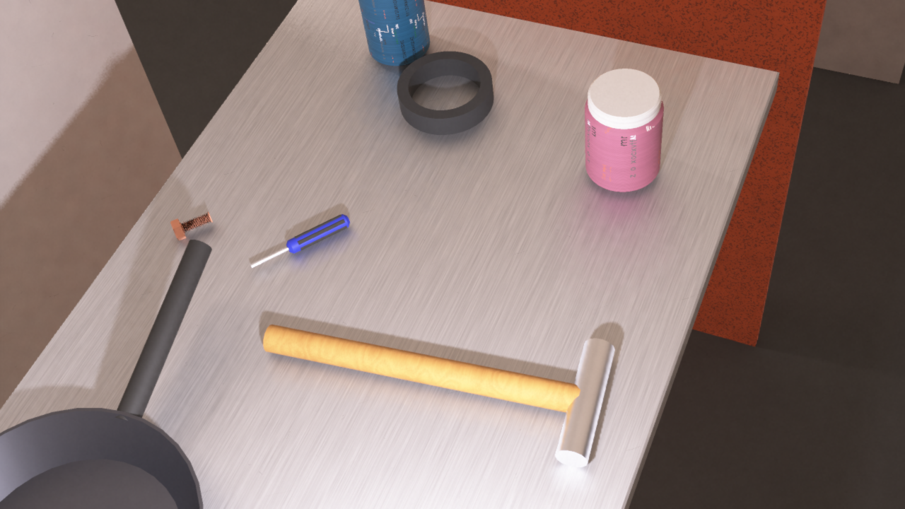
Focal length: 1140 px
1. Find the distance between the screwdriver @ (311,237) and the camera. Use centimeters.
About 109 cm.
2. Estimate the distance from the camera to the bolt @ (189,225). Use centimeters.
About 112 cm.
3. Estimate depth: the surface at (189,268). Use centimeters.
About 101 cm.
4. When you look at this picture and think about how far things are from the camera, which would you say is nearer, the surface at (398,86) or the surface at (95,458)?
The surface at (95,458).
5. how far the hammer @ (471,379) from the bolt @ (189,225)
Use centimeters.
About 34 cm.
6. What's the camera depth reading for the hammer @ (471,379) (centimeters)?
About 97 cm.
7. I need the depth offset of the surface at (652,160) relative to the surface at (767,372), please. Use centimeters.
About -90 cm.
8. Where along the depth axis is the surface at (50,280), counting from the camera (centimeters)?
About 160 cm.
